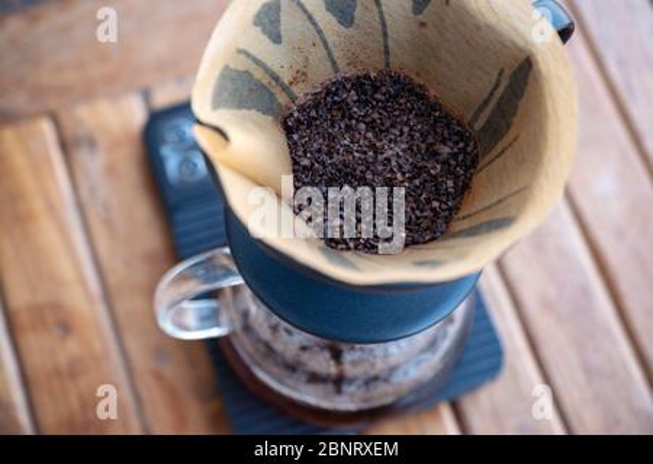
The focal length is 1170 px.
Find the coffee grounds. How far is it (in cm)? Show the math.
Position in the image: (382, 150)
Edges: (292, 106), (466, 190)
Size in pixels = sqrt((466 - 292)**2 + (190 - 106)**2) = 193 px
True size ~ 6.5 cm
Depth = focal length * true size / size in pixels = 1170 * 6.5 / 193 = 39.4 cm
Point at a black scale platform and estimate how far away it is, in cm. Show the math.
Position in the image: (209, 232)
Edges: (145, 139), (424, 409)
Size in pixels = sqrt((424 - 145)**2 + (409 - 139)**2) = 388 px
True size ~ 18.7 cm
Depth = focal length * true size / size in pixels = 1170 * 18.7 / 388 = 56.4 cm
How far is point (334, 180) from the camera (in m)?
0.389
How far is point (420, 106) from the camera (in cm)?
40.1
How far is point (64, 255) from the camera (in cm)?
56.4
